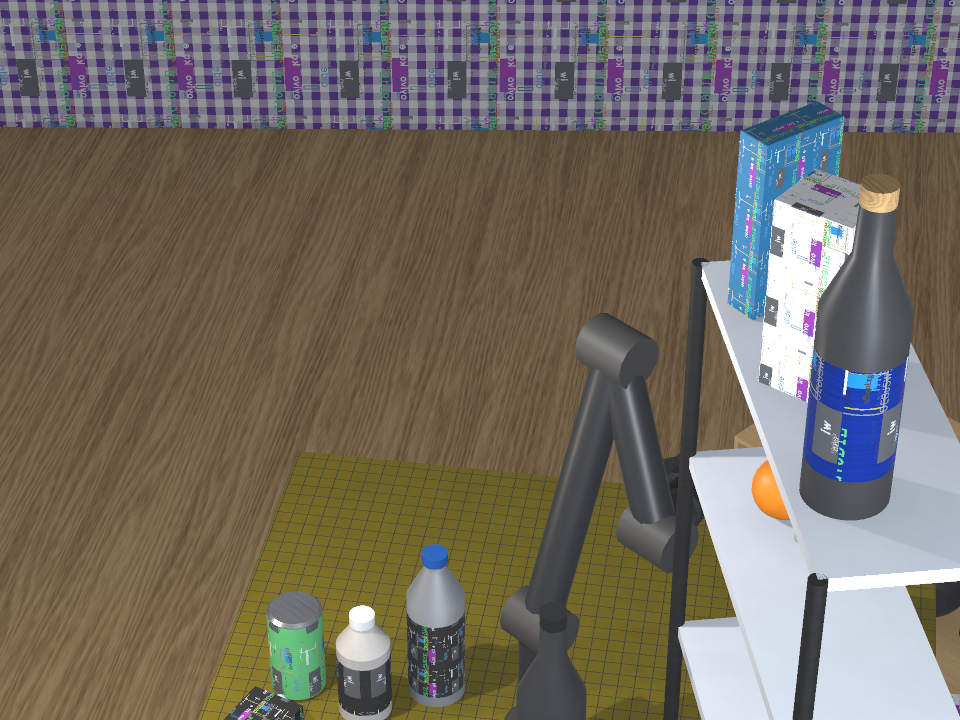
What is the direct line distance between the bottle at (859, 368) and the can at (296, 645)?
approximately 1.07 m
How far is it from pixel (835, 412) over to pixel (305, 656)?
approximately 1.03 m
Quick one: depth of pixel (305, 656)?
approximately 2.69 m
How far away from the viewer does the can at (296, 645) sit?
approximately 2.67 m
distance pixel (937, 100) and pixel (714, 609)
approximately 2.97 m
